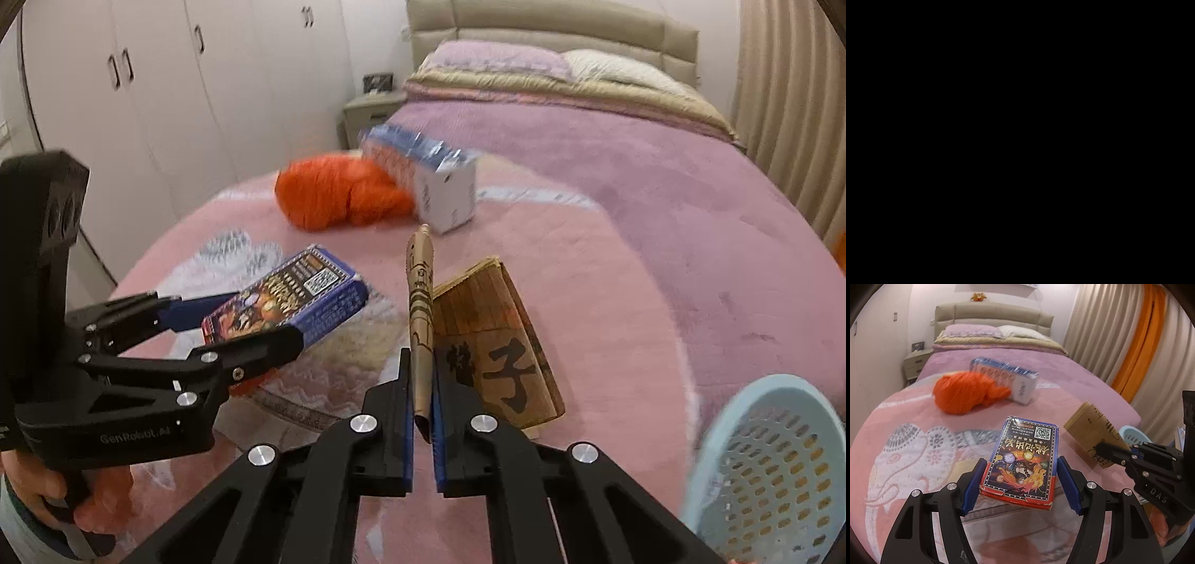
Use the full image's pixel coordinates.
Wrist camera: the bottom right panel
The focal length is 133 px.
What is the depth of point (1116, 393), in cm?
111.1
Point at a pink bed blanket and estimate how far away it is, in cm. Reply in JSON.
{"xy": [915, 417], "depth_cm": 17.2}
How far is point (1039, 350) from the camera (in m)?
1.49
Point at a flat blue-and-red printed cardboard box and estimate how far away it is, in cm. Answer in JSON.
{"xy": [1023, 461], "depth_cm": 11.2}
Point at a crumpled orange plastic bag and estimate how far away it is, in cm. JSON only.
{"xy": [963, 393], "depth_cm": 17.6}
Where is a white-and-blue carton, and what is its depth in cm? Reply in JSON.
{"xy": [1009, 381], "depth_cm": 22.4}
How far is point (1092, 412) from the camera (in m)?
0.15
